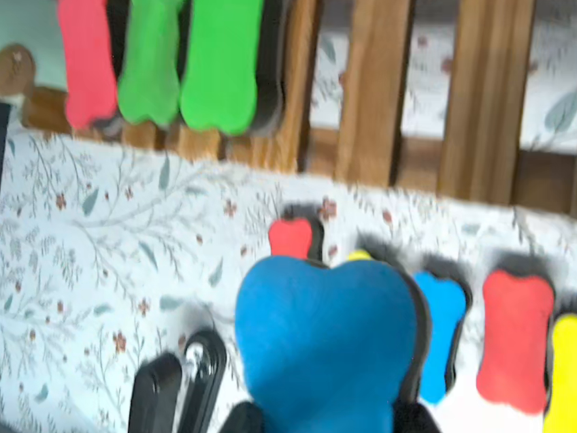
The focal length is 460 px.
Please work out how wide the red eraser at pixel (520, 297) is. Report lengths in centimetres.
The red eraser at pixel (520, 297): about 3 centimetres.
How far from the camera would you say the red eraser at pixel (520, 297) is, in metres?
Around 0.26 metres.
